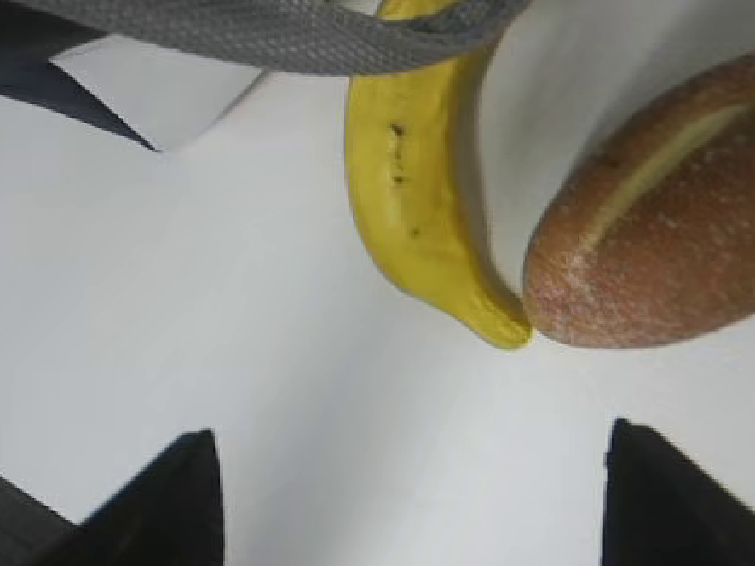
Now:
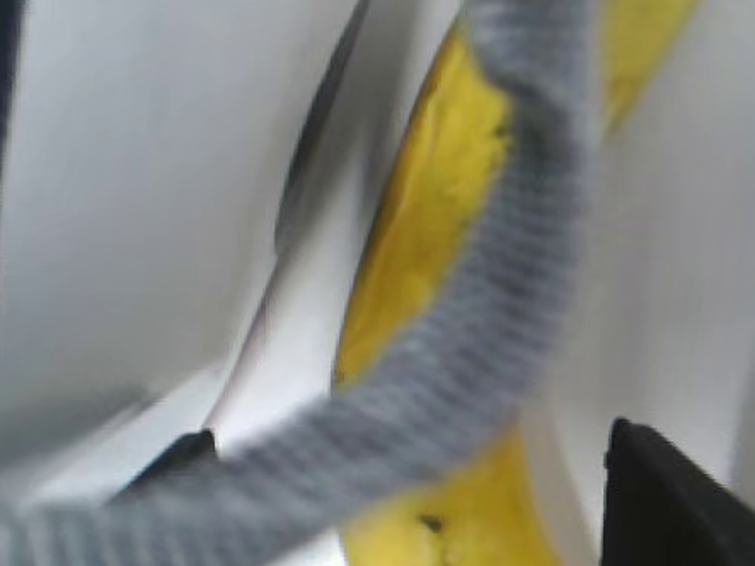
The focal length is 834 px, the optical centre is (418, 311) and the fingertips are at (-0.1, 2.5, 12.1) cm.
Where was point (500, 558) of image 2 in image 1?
[428, 163]
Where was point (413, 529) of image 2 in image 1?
[385, 129]
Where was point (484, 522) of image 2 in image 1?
[426, 141]
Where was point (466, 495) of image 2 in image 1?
[420, 121]
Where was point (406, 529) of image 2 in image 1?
[382, 128]
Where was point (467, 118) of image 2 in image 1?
out of view
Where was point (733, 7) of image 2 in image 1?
out of view
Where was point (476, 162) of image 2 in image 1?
out of view
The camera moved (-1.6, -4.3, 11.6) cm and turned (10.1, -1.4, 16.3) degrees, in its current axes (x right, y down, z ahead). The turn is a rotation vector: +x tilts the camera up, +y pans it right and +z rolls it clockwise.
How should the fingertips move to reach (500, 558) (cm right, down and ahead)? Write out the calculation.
In image 1: (428, 163)
Lens distortion: small
Corrected for the turn = (428, 163) rotated by (-10.1, 1.4, -16.3) degrees = (427, 310)
Disparity in y = 310 - 558 = -248 px
Pixels from centre = 310 - 311 = -1 px
Depth = (focal length × move down - pixels from centre × move ahead) / disparity = (834 × (-4.3) - (-1) × 11.6) / (-248) = (-3586.2 - (-11.6)) / (-248) = -3574.6 / (-248) = 14.4 cm
Right of the camera = (x - centre x) × depth / focal length = (500 - 418) × 14.4 / 834 = 1.4 cm
Down from the camera = (y - centre y) × depth / focal length = (558 - 311) × 14.4 / 834 = 4.3 cm
From the fingertips = (right, down, depth) - fingertips = (1.4, 4.3, 14.4) - (-0.1, 2.5, 12.1) = (1.5, 1.8, 2.3) cm
Between the fingers? no
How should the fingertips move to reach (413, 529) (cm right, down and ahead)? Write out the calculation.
In image 1: (385, 129)
Lens distortion: small
Corrected for the turn = (385, 129) rotated by (-10.1, 1.4, -16.3) degrees = (378, 290)
Disparity in y = 290 - 529 = -239 px
Pixels from centre = 290 - 311 = -21 px
Depth = (focal length × move down - pixels from centre × move ahead) / disparity = (834 × (-4.3) - (-21) × 11.6) / (-239) = (-3586.2 - (-243.6)) / (-239) = -3342.6 / (-239) = 14.0 cm
Right of the camera = (x - centre x) × depth / focal length = (413 - 418) × 14.0 / 834 = -0.1 cm
Down from the camera = (y - centre y) × depth / focal length = (529 - 311) × 14.0 / 834 = 3.7 cm
From the fingertips = (right, down, depth) - fingertips = (-0.1, 3.7, 14.0) - (-0.1, 2.5, 12.1) = (0.0, 1.2, 1.9) cm
Between the fingers? maybe
